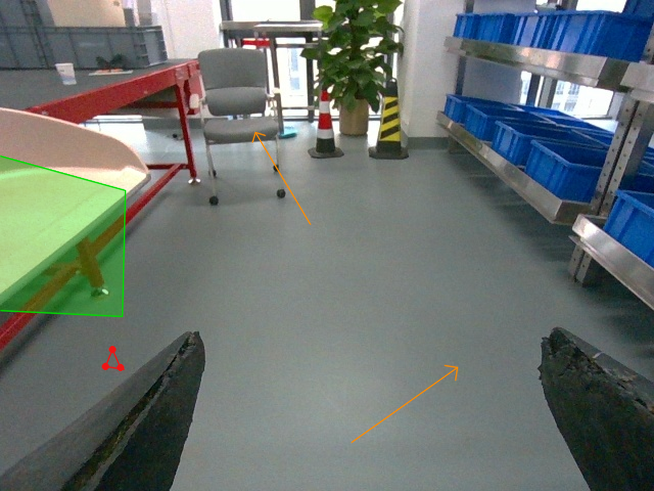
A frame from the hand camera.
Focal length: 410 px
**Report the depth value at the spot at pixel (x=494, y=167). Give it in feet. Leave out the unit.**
7.9

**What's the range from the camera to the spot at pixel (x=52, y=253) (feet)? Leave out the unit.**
0.9

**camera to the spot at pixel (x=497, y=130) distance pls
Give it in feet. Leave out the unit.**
8.1

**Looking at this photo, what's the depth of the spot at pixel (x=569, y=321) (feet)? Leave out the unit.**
5.4

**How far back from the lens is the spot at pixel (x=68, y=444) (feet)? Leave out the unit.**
0.2

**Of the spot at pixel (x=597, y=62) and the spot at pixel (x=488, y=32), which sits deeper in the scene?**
spot at pixel (x=488, y=32)

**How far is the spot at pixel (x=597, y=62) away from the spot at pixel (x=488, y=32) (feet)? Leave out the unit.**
3.9

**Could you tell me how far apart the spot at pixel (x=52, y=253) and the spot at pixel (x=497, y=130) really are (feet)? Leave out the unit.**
8.5

